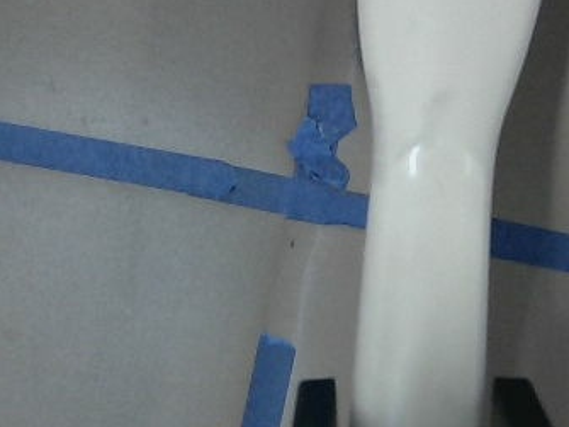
<question>What's the range from the camera to the spot at <391, 63>? Give it in inches.</question>
<answer>5.6 inches</answer>
<question>Is the spot at <191, 223> in excess of 5 inches from the lens?</question>
<answer>Yes</answer>
<question>Need to know the nearer one: the spot at <530, 334> or the spot at <430, 11>.</question>
<answer>The spot at <430, 11></answer>
<question>How far does the camera sit from the spot at <552, 242>? Give it in inches.</question>
<answer>8.0 inches</answer>
<question>Are the camera and the spot at <418, 136> separated by more than 4 inches?</question>
<answer>Yes</answer>
<question>Compute the norm of the vector from the spot at <391, 63> to the spot at <552, 242>. Give it in inches.</question>
<answer>3.5 inches</answer>
<question>What's the depth of the spot at <405, 281> in this frame? Give it in inches.</question>
<answer>5.6 inches</answer>
<question>Roughly how far is the spot at <430, 11> from the spot at <191, 223> in the actual scene? Give it in inches.</question>
<answer>3.8 inches</answer>
